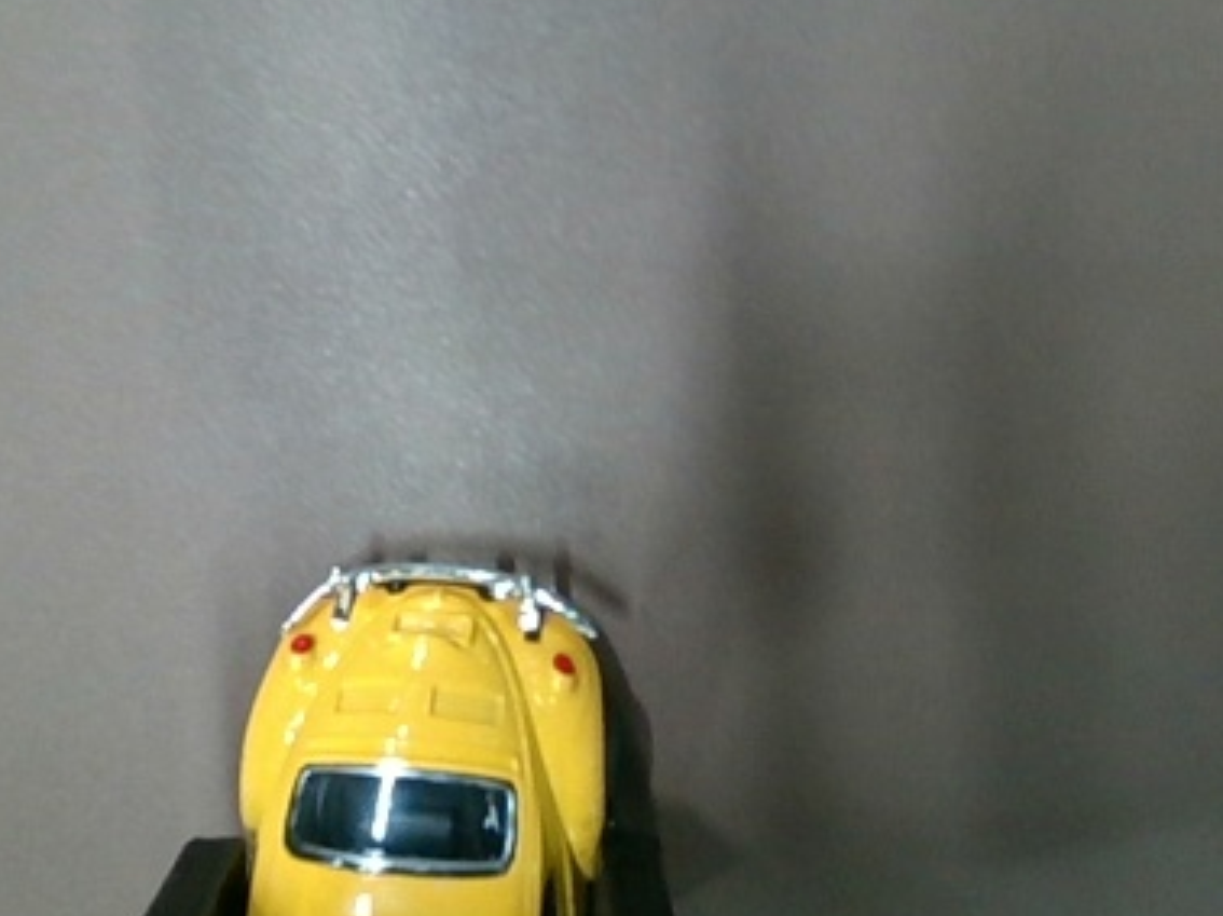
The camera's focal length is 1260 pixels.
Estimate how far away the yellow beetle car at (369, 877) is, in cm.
14.5
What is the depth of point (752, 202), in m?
0.15
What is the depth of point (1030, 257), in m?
0.15
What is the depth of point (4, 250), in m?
0.17
